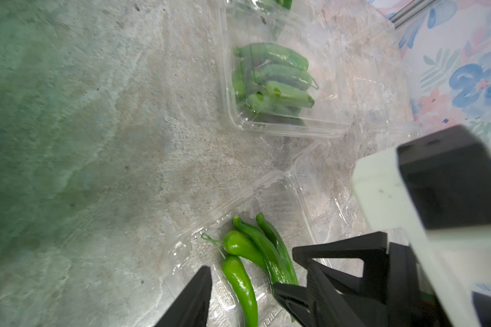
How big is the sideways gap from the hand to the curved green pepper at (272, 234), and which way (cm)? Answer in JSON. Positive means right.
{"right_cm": 1.4}

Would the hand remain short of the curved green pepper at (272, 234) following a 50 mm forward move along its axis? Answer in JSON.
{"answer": true}

